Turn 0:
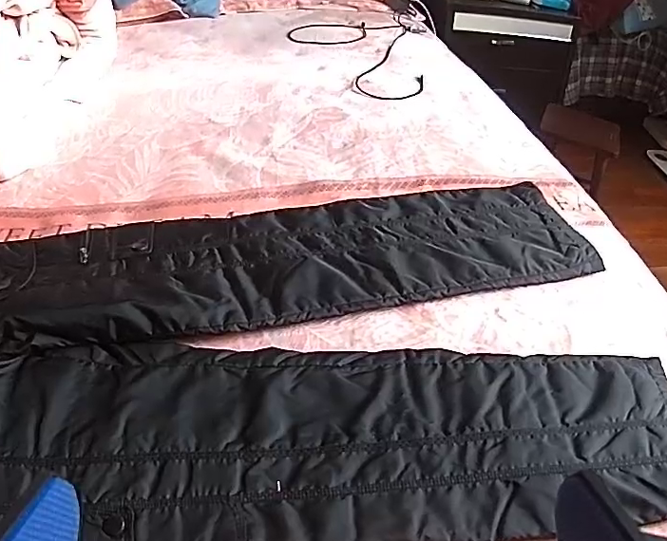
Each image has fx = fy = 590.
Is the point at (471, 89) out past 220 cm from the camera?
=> No
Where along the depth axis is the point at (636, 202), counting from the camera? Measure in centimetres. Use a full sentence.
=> The distance between the lens and the point at (636, 202) is 172.7 cm.
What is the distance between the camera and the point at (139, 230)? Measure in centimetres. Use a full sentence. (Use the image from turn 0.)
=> The camera's distance to the point at (139, 230) comes out to 71.1 cm.
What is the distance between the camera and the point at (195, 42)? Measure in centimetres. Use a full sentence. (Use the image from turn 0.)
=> The z-distance from the camera to the point at (195, 42) is 130.0 cm.
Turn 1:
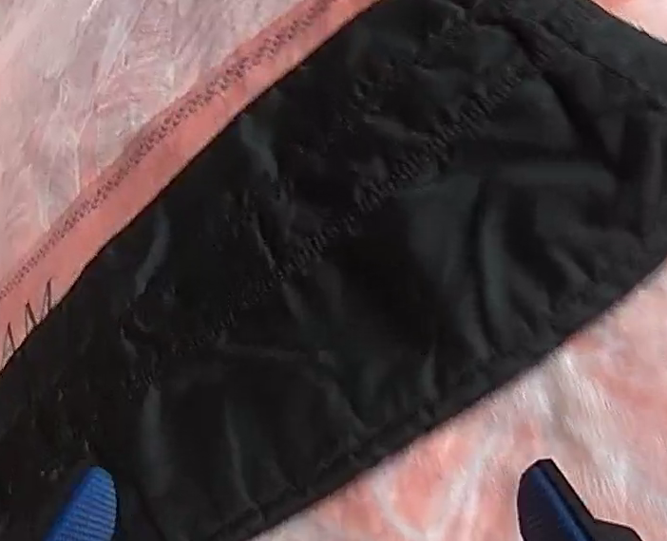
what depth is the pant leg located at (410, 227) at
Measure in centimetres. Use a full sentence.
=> The pant leg located at (410, 227) is at a depth of 23.3 cm.
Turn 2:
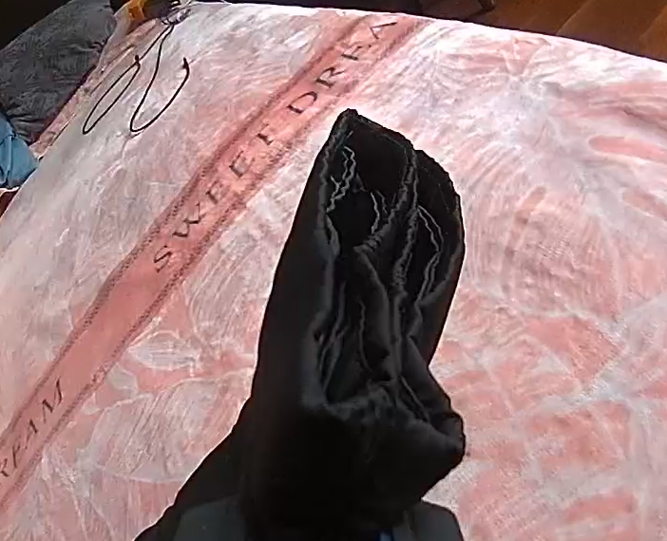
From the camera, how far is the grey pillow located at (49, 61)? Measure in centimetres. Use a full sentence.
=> The picture puts the grey pillow located at (49, 61) at a depth of 143.5 cm.
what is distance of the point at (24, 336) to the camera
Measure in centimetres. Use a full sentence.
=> From where the picture was taken, the point at (24, 336) is about 75.3 cm away.
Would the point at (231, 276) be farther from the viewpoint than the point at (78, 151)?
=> No
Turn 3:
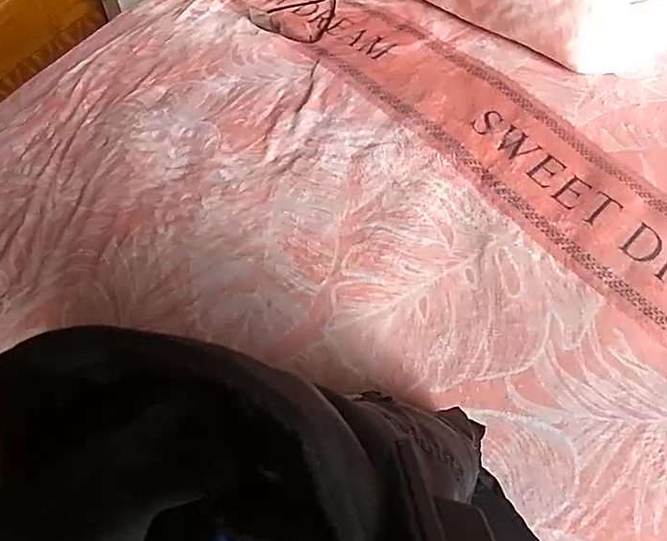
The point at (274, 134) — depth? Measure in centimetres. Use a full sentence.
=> In this image, the depth of the point at (274, 134) is roughly 64.8 cm.
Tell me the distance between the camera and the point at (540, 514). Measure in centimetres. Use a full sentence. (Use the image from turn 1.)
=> The estimated depth of the point at (540, 514) from the camera is 9.8 cm.
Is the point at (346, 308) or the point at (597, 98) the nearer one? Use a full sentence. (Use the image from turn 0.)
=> The nearer to the camera, of the point at (346, 308) and the point at (597, 98), is the point at (346, 308).
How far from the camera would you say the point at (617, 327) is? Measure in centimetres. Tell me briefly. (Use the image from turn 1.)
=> The scene depth at the point at (617, 327) is 18.3 cm.
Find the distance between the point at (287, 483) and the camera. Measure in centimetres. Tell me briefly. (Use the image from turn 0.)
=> The scene depth at the point at (287, 483) is 45.8 cm.
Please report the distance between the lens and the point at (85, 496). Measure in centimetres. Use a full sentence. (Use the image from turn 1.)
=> The point at (85, 496) lies at roughly 9.3 cm from the camera.
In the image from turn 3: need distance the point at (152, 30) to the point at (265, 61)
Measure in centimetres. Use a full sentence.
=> A string stretched from the point at (152, 30) to the point at (265, 61) would measure 27.1 cm.
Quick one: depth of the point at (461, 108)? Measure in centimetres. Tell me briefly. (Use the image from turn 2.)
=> The depth of the point at (461, 108) is 43.5 cm.
